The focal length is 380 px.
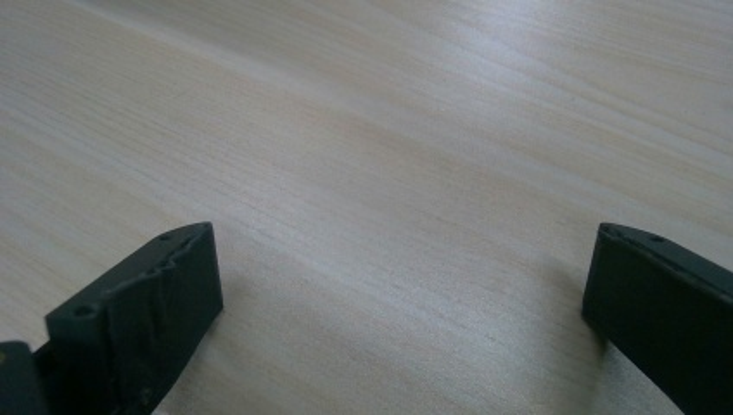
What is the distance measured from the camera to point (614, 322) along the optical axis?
0.079 meters

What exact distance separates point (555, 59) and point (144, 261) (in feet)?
0.498

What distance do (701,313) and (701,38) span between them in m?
0.143

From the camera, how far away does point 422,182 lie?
12.3cm

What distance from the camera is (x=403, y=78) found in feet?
0.461

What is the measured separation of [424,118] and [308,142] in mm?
42

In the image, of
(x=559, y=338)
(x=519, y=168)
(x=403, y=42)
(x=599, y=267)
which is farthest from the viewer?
(x=403, y=42)

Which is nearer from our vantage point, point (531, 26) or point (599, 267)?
point (599, 267)

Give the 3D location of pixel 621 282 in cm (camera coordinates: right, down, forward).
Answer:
(5.2, 1.5, 7.6)

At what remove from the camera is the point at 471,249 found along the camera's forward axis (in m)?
0.113

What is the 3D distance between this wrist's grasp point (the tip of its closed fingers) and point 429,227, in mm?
11

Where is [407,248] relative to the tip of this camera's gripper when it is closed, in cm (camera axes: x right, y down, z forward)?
(0.4, 0.6, 0.1)

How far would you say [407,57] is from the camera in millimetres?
145

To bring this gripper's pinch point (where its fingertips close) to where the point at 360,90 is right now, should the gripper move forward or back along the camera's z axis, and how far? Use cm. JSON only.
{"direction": "forward", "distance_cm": 2.6}

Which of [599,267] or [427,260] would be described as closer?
[599,267]

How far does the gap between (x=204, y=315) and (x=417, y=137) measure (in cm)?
8.6

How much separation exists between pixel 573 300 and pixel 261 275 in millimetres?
90

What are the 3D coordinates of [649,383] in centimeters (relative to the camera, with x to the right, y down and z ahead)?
(7.4, 4.6, 9.7)

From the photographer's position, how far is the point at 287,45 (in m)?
0.148

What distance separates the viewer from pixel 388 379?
99 millimetres

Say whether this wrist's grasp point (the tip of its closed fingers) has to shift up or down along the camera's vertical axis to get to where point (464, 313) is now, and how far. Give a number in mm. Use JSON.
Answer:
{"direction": "down", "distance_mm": 23}

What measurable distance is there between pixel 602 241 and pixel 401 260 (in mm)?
52

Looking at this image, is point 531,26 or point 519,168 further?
point 531,26

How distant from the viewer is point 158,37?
0.151 m

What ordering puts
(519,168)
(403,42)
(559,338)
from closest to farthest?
(559,338)
(519,168)
(403,42)

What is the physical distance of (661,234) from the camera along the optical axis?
4.50 inches

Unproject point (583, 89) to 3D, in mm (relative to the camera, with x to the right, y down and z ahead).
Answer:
(80, -44, 138)
